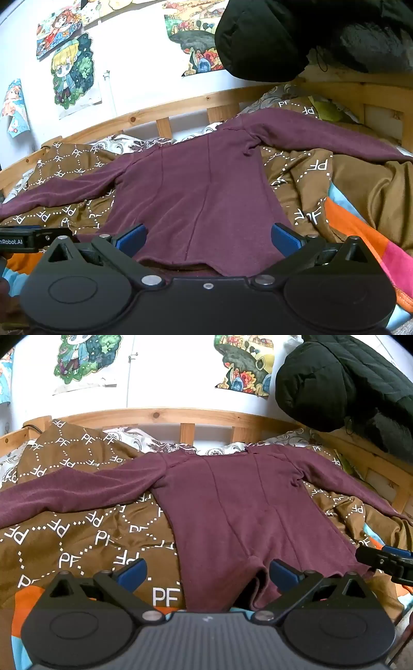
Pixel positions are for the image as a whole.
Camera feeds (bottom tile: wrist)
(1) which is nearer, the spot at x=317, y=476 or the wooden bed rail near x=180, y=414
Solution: The spot at x=317, y=476 is the nearer one.
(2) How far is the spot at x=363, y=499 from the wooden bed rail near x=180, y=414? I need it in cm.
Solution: My estimate is 58.9 centimeters.
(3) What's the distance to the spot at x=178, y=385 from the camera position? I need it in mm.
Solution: About 549 millimeters.
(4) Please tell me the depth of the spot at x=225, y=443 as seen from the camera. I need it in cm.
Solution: It's about 67.6 centimeters away.
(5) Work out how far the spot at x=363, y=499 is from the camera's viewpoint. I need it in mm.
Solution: I'd estimate 361 millimeters.
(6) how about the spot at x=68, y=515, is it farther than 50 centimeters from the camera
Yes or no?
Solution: no
